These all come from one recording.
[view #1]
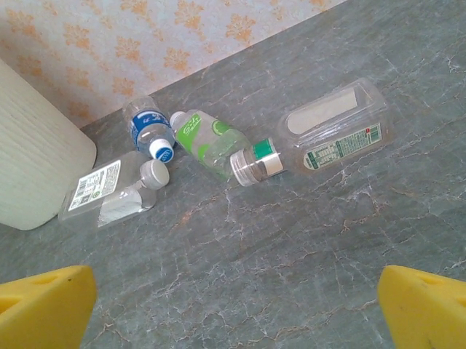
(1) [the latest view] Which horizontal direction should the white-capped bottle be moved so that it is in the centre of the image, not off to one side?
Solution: left
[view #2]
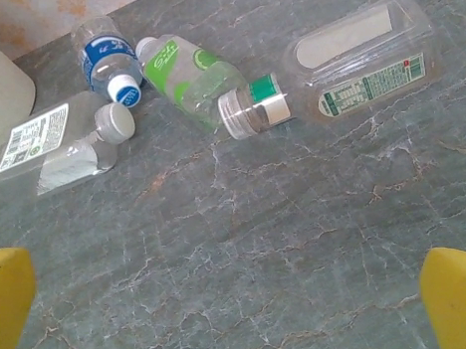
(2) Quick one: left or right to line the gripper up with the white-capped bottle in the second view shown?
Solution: right
